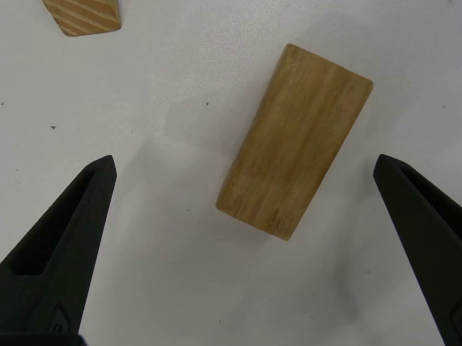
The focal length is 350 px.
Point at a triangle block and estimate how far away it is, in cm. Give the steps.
Location: (79, 8)
Edge pixels: (47, 10), (118, 10)
Size in the image = 118 - 47 = 71 px
Real size ≈ 2.7 cm
Depth = focal length * real size / size in the image = 350 * 2.7 / 71 = 13.3 cm
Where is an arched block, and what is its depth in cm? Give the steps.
Location: (295, 142)
Edge pixels: (253, 227), (331, 62)
Size in the image = sqrt((331 - 253)^2 + (227 - 62)^2) = 183 px
Real size ≈ 5.9 cm
Depth = focal length * real size / size in the image = 350 * 5.9 / 183 = 11.3 cm
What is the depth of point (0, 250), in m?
0.176
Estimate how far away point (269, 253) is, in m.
0.157
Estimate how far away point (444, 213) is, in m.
0.091
